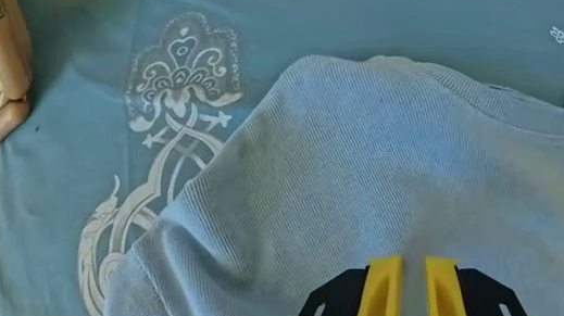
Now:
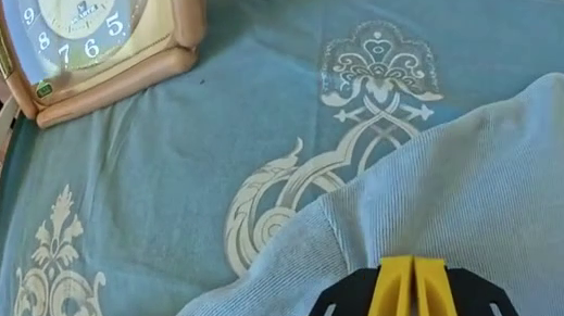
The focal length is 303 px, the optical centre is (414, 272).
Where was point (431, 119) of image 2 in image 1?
[231, 125]
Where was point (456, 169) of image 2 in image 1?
[251, 182]
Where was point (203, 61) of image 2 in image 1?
[36, 105]
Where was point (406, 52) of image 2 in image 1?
[211, 46]
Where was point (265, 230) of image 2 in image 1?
[107, 278]
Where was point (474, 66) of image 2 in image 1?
[282, 46]
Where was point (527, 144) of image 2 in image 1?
[330, 133]
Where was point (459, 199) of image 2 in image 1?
[256, 214]
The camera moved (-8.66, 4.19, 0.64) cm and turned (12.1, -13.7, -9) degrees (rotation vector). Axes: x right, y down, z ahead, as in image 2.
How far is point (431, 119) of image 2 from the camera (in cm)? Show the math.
Match in image 1: (231, 125)
Lens distortion: too large to triangulate
Estimated depth ≈ 23.2 cm
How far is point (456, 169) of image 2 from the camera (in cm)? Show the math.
Match in image 1: (251, 182)
Lens distortion: too large to triangulate
Estimated depth ≈ 21.1 cm
